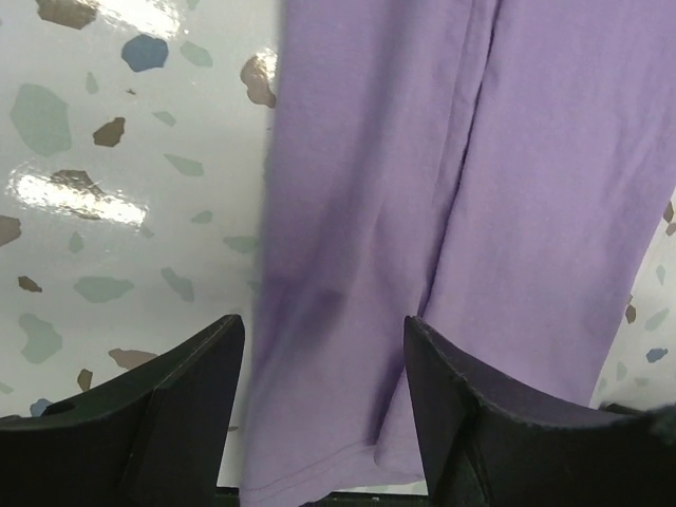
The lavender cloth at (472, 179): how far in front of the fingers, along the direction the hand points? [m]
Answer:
Approx. 0.080 meters
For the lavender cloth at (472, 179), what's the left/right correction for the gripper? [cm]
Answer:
7.1 centimeters right
